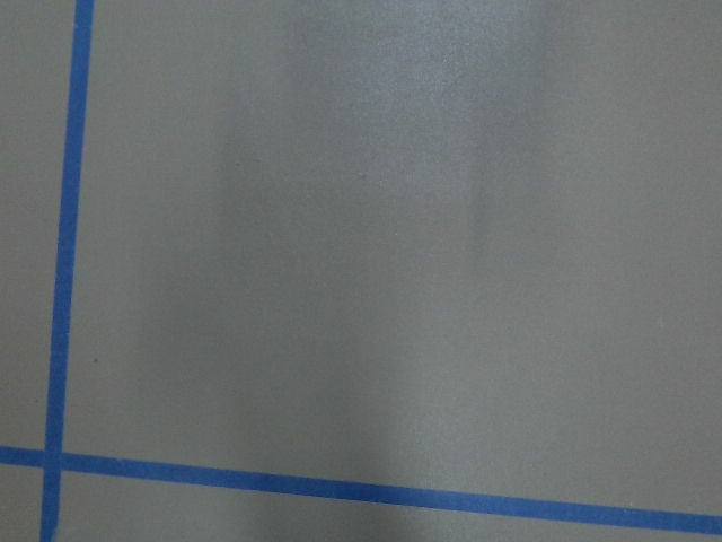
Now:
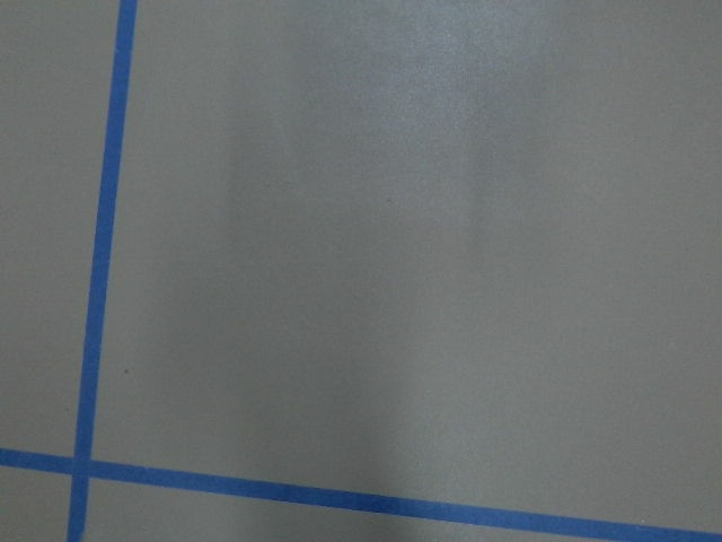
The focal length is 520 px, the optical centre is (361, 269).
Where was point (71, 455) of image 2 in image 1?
[41, 448]
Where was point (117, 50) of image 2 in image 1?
[77, 23]
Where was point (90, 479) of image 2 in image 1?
[63, 472]
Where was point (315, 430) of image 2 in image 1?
[293, 418]
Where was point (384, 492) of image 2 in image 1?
[365, 480]
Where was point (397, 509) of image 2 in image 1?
[379, 497]
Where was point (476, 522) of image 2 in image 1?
[460, 508]
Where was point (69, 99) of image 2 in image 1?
[28, 77]
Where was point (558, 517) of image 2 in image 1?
[545, 502]
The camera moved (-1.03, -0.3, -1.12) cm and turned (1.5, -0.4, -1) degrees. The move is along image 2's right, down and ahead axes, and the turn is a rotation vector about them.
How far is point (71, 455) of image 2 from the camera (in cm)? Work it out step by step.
Same point in image 1: (41, 448)
Lens distortion: small
Corrected for the turn = (41, 448) rotated by (-1.5, 0.4, 1) degrees = (40, 457)
Parallax in x = 40 - 71 = -31 px
Pixels from centre = 40 - 361 = -321 px
Depth = (focal length · move right - pixels from centre · move ahead) / parallax = (520 · (-1.03) - (-321) · (-1.12)) / (-31) = (-535.6 - 359.52) / (-31) = -895.12 / (-31) = 28.9 cm
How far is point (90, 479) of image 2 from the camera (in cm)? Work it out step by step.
Same point in image 1: (63, 472)
Lens distortion: small
Corrected for the turn = (63, 472) rotated by (-1.5, 0.4, 1) degrees = (61, 482)
Parallax in x = 61 - 90 = -29 px
Pixels from centre = 61 - 361 = -300 px
Depth = (focal length · move right - pixels from centre · move ahead) / parallax = (520 · (-1.03) - (-300) · (-1.12)) / (-29) = (-535.6 - 336) / (-29) = -871.6 / (-29) = 30.1 cm
